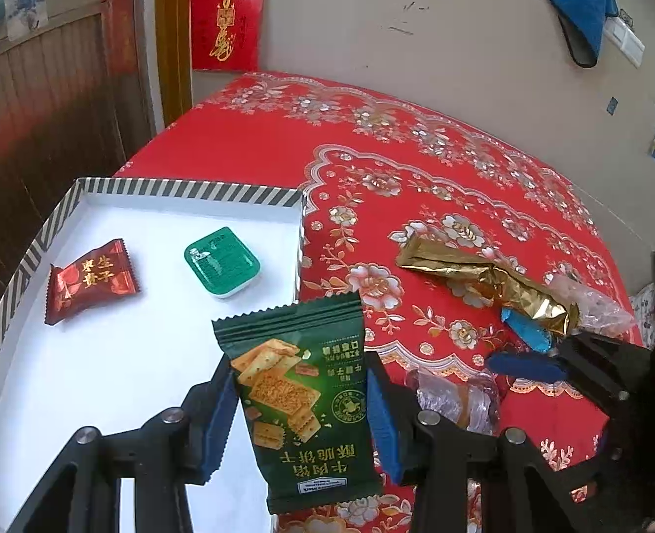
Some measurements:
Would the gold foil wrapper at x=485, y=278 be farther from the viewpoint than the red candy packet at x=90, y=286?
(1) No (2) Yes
2
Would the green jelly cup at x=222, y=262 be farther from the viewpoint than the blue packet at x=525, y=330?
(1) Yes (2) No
2
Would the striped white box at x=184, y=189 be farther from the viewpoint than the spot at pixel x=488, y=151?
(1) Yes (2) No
2
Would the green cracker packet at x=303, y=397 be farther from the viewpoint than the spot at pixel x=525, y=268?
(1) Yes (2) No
2
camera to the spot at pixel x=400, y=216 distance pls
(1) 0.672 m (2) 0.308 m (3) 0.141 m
2
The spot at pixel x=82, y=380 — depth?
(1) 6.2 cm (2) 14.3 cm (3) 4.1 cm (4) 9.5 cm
2
